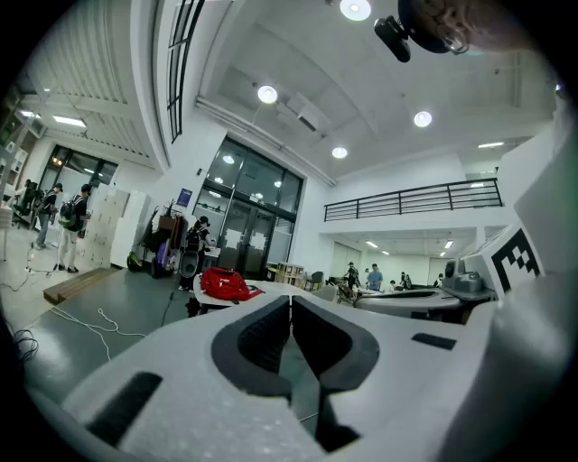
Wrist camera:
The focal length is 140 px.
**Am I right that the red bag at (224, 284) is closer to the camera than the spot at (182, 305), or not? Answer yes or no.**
yes

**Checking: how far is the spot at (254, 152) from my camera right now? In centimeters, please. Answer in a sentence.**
In this image, the depth of the spot at (254, 152) is roughly 445.4 cm.

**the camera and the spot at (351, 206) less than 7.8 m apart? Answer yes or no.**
yes

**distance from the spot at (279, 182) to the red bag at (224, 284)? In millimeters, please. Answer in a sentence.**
The distance from the spot at (279, 182) to the red bag at (224, 284) is 4755 mm.

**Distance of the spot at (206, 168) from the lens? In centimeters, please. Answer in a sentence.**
The spot at (206, 168) lies at roughly 324.0 cm from the camera.

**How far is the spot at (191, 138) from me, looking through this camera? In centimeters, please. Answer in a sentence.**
The distance from the camera to the spot at (191, 138) is 289.6 cm.

